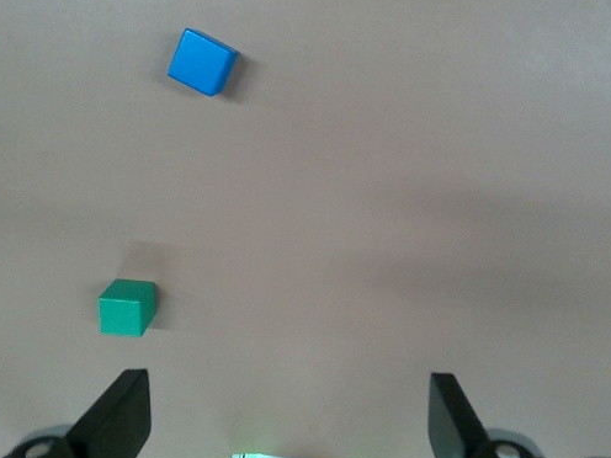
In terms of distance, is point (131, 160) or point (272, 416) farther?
point (272, 416)

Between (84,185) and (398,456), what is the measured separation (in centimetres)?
57.0

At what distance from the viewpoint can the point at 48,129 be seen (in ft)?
1.78

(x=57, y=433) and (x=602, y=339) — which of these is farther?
(x=57, y=433)

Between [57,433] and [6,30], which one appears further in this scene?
[57,433]

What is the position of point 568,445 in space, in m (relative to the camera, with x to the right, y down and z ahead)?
(0.386, 0.318, 0.690)

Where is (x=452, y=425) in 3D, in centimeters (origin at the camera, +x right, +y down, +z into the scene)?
(3.7, 4.9, 12.0)

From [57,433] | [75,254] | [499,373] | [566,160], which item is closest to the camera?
[566,160]

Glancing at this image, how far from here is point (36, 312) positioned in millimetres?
626

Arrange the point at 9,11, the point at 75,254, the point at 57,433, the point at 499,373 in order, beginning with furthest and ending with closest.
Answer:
the point at 57,433, the point at 499,373, the point at 75,254, the point at 9,11

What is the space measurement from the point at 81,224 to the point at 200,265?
14.8 cm

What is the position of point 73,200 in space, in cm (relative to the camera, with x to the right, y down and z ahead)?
(-27.4, -3.5, 57.2)

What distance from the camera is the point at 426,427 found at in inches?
27.00

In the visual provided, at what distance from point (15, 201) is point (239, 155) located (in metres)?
0.27

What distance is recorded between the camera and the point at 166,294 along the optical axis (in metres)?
0.62

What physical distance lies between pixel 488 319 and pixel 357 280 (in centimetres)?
18.3

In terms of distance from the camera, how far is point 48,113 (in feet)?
1.76

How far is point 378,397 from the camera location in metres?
0.67

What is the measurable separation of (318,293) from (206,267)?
5.68 inches

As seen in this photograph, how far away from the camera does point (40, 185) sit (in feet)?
1.86

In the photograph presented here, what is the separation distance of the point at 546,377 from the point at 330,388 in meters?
0.30

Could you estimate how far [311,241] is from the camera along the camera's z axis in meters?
0.59

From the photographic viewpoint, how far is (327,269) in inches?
23.57
